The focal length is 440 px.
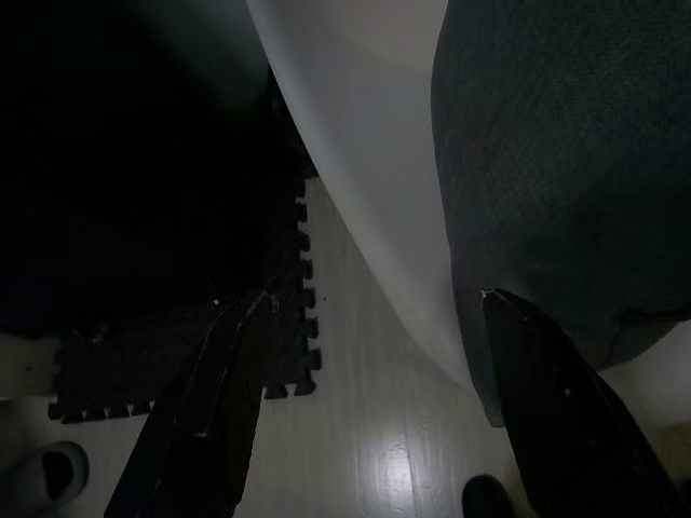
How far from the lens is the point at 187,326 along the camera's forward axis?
2.601 ft

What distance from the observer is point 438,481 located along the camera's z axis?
61.4cm

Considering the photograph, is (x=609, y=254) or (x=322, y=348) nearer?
(x=609, y=254)

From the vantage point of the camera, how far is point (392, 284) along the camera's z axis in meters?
0.277

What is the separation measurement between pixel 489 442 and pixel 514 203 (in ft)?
1.763

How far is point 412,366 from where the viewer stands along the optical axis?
0.656 m

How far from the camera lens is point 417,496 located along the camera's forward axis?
2.023ft

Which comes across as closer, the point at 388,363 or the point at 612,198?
the point at 612,198

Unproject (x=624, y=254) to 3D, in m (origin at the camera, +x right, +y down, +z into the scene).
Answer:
(0.087, -0.001, 0.137)

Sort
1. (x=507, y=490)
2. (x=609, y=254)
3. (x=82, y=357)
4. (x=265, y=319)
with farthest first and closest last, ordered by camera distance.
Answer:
(x=82, y=357), (x=507, y=490), (x=609, y=254), (x=265, y=319)

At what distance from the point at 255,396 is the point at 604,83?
12.4cm

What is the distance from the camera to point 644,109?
0.377 feet

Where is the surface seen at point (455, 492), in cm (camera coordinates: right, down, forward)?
(14.8, 33.2, 61.0)

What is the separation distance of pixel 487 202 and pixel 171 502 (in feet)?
0.513

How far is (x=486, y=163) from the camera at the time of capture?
18.1 cm

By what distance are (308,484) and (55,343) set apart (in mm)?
578

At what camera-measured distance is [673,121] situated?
110 millimetres

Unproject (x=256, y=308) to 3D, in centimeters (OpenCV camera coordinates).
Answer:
(-2.0, 1.1, 9.3)

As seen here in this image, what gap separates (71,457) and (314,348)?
0.492 meters

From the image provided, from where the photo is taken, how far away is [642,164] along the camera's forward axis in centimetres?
11.9

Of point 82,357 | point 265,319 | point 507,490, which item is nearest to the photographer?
point 265,319

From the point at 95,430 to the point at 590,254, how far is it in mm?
902
